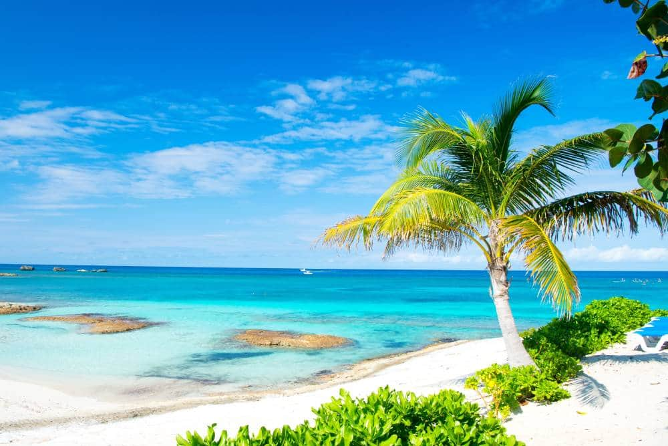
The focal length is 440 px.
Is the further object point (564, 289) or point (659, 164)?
point (564, 289)

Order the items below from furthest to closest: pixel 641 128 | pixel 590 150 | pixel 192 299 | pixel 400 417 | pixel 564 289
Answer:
pixel 192 299 > pixel 590 150 > pixel 564 289 > pixel 400 417 > pixel 641 128

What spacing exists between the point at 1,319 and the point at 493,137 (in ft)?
87.5

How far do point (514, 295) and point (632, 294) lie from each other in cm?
1297

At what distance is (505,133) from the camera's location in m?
7.56

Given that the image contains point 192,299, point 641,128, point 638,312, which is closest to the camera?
point 641,128

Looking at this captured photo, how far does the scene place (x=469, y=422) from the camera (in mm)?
3945

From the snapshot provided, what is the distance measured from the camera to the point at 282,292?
52000 millimetres

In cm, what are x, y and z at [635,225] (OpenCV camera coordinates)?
(497, 3, 720)

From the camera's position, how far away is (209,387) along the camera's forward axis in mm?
11477

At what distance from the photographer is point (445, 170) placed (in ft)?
26.4

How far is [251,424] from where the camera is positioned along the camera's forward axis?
7.55 m

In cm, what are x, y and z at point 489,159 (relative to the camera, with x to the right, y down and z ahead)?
(269, -110, 754)

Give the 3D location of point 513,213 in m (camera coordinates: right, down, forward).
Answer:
(3.23, -0.17, 7.86)

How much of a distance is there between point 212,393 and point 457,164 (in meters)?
8.09

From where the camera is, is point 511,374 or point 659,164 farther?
point 511,374

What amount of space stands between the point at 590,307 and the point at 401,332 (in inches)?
367

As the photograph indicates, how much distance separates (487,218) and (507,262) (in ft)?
2.72

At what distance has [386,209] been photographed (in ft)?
24.8

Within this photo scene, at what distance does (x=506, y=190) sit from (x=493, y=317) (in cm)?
2254

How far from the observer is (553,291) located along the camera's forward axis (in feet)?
19.2

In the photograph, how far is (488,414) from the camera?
5.92m

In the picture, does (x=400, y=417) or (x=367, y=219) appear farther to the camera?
(x=367, y=219)
